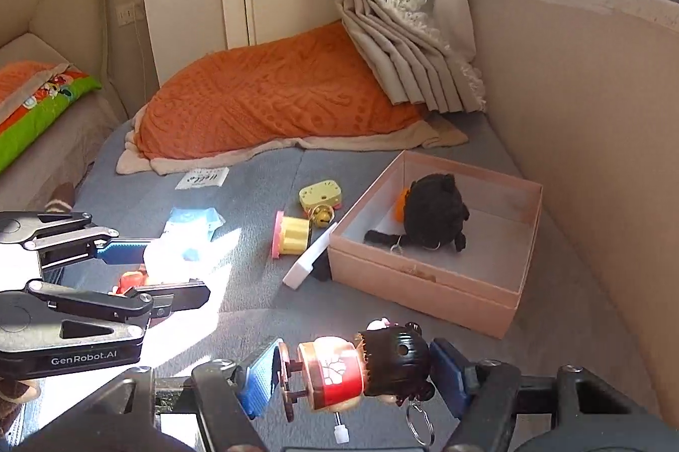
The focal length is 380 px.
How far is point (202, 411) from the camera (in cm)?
6.8
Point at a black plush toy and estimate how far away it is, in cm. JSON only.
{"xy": [433, 213], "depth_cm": 42.1}
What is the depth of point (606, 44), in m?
0.289
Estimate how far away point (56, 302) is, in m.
0.139
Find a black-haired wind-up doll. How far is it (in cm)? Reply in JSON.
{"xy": [365, 371], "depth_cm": 12.1}
